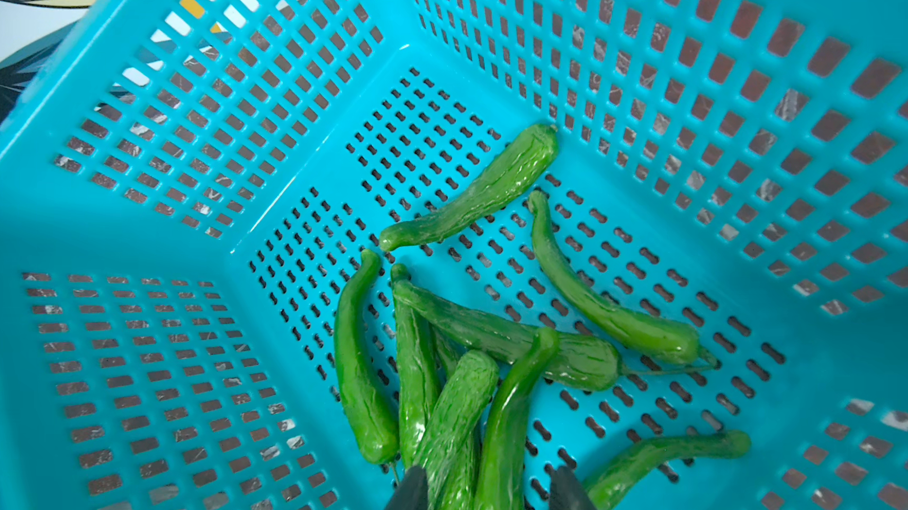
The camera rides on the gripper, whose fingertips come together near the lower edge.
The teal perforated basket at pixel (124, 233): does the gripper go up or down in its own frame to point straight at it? Up.
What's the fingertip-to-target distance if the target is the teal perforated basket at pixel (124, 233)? 0.241 metres.
